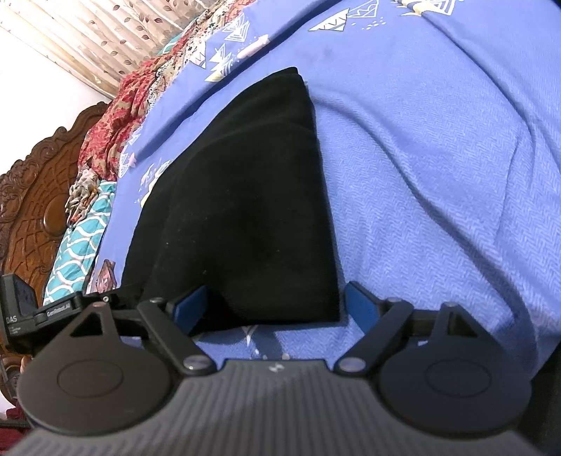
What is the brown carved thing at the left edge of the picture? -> It is a carved wooden headboard.
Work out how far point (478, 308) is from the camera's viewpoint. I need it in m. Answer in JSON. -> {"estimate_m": 0.081}
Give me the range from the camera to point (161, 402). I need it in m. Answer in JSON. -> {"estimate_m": 0.041}
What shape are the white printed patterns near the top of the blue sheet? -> Mostly triangular
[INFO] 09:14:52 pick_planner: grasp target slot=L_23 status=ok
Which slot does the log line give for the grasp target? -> The grasp target slot is L_23.
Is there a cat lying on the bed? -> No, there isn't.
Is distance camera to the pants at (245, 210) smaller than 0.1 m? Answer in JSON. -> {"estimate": false}
